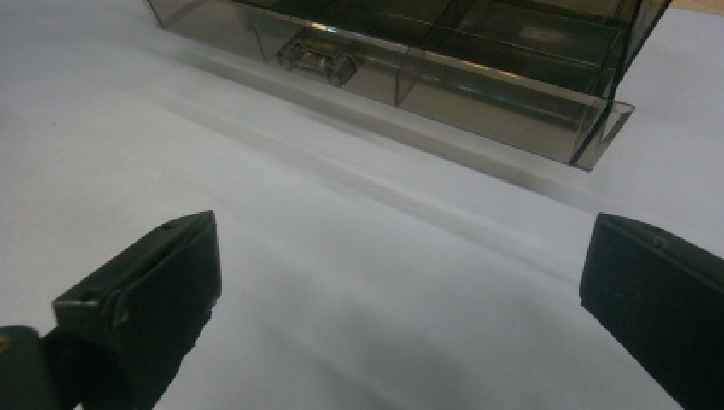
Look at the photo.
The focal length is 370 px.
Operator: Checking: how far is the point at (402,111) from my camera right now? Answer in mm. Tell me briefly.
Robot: The point at (402,111) is at a depth of 210 millimetres.
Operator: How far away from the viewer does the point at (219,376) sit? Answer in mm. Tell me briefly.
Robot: The distance from the camera to the point at (219,376) is 128 millimetres.
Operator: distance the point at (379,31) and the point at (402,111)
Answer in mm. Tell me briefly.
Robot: distance from the point at (379,31) to the point at (402,111) is roughly 49 millimetres
